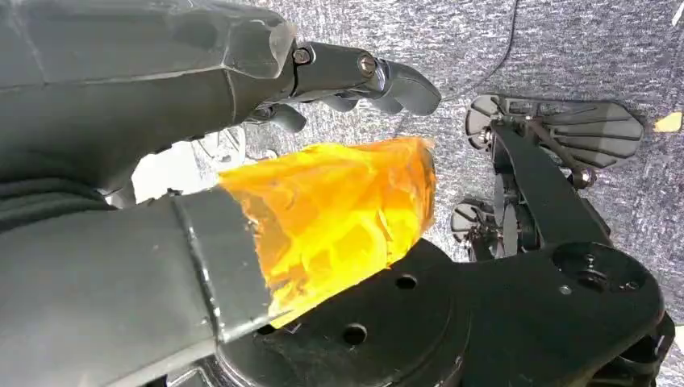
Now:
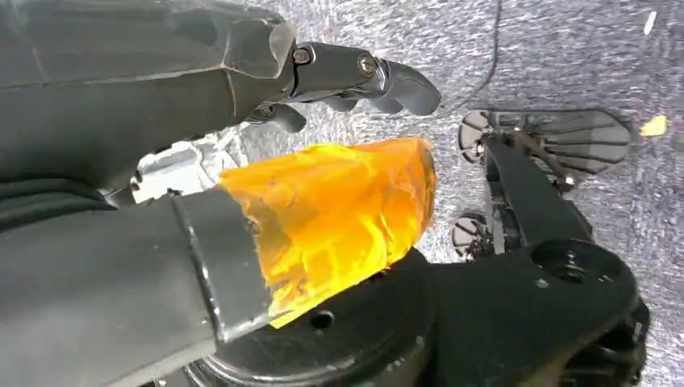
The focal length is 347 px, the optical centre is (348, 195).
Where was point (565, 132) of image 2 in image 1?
[576, 123]
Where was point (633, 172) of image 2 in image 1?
[641, 168]
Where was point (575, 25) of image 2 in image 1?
[599, 11]
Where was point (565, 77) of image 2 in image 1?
[582, 66]
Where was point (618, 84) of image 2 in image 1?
[637, 76]
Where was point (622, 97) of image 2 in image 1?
[639, 91]
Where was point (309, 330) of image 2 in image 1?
[341, 346]
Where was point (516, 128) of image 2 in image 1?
[527, 117]
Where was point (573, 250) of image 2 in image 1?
[592, 253]
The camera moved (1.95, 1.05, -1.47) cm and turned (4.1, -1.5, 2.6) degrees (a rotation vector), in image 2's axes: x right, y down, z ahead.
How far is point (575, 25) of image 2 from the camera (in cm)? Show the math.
Same point in image 1: (599, 11)
Lens distortion: small
Without the rotation = (599, 11) rotated by (-4.1, 1.5, -2.6) degrees = (596, 28)
Parallax in x = 596 − 575 = 21 px
Pixels from centre = 596 − 348 = 248 px
Depth = (focal length × move right − pixels from centre × move ahead) / parallax = (347 × 1.95 − 248 × (-1.47)) / 21 = (676.65 − (-364.56)) / 21 = 1041.21 / 21 = 49.6 cm
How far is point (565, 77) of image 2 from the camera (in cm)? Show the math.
Same point in image 1: (582, 66)
Lens distortion: small
Without the rotation = (582, 66) rotated by (-4.1, 1.5, -2.6) degrees = (584, 81)
Parallax in x = 584 − 565 = 19 px
Pixels from centre = 584 − 348 = 236 px
Depth = (focal length × move right − pixels from centre × move ahead) / parallax = (347 × 1.95 − 236 × (-1.47)) / 19 = (676.65 − (-346.92)) / 19 = 1023.57 / 19 = 53.9 cm
